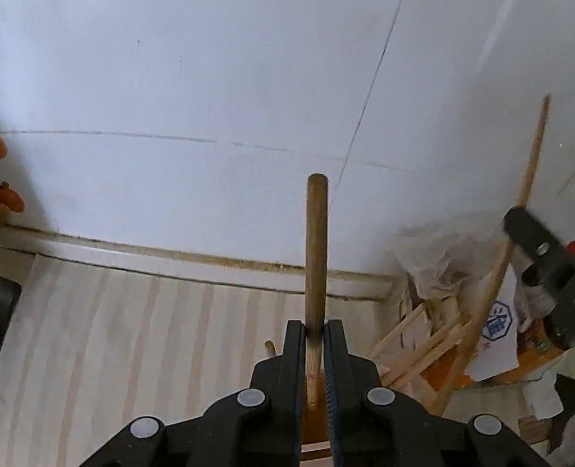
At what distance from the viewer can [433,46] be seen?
211 millimetres

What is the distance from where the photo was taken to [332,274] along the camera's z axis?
0.46 metres

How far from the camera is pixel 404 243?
37.3 cm

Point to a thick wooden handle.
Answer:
[316, 252]

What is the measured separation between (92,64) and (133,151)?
100mm

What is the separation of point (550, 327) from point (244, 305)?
0.39 meters

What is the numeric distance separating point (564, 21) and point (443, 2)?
107 millimetres

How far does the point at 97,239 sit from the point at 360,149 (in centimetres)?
36.4

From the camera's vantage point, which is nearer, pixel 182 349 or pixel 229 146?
pixel 229 146

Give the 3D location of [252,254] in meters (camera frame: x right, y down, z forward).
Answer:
(-0.045, 0.026, 0.436)

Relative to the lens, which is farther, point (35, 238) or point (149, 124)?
point (35, 238)

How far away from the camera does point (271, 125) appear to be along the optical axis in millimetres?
282

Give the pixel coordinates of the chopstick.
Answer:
(529,172)

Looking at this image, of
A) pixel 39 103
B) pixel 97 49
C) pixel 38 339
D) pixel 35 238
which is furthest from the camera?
pixel 35 238

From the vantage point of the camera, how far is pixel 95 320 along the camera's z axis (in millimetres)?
405

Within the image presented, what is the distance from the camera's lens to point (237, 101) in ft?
0.87

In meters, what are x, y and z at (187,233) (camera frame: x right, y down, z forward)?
(-0.122, 0.000, 0.408)

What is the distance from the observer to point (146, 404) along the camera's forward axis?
35.2 cm

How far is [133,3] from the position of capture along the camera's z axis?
19.1 cm
